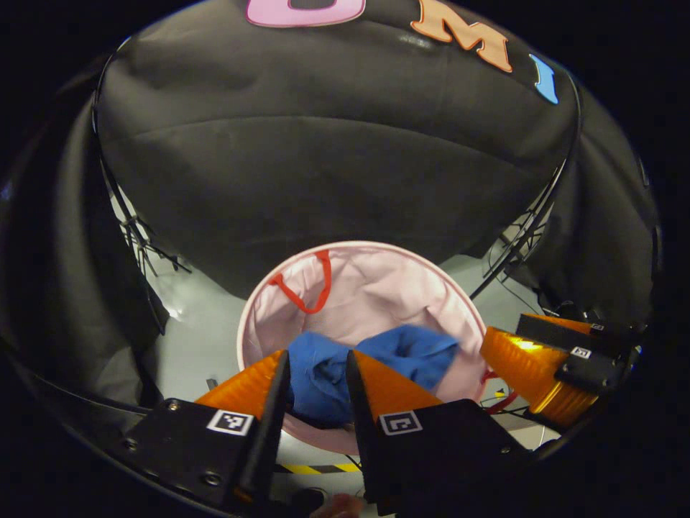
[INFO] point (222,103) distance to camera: 29.3 centimeters.
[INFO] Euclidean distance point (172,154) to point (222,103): 16.4 centimeters.
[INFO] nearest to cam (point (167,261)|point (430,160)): Point (430,160).
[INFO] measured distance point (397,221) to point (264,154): 38.5 centimeters.
